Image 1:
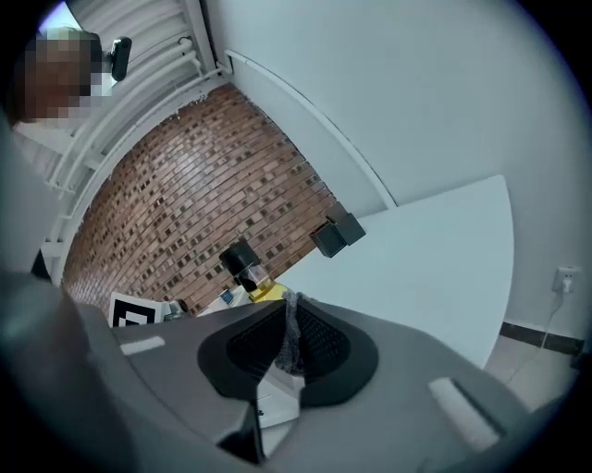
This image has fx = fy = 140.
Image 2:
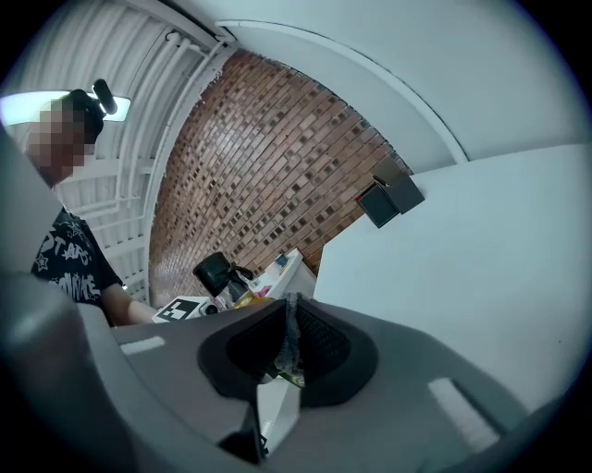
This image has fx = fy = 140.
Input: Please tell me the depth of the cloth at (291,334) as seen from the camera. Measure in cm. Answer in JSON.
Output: {"estimate_cm": 9.1}
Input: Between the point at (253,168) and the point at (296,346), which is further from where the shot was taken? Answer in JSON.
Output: {"estimate": "point at (253,168)"}
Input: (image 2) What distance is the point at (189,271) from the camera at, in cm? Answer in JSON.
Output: {"estimate_cm": 147.8}
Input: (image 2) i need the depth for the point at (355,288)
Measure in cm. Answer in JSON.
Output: {"estimate_cm": 26.9}
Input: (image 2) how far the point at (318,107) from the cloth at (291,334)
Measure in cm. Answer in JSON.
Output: {"estimate_cm": 96.6}
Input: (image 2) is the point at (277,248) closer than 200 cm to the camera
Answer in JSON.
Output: {"estimate": true}
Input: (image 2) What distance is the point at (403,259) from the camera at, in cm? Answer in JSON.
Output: {"estimate_cm": 22.1}
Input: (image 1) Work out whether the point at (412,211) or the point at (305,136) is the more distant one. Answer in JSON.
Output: {"estimate": "point at (305,136)"}
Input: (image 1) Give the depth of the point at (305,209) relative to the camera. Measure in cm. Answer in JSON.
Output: {"estimate_cm": 88.3}
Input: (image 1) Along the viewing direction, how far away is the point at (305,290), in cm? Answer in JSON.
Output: {"estimate_cm": 41.4}
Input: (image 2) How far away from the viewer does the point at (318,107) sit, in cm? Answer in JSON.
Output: {"estimate_cm": 63.0}
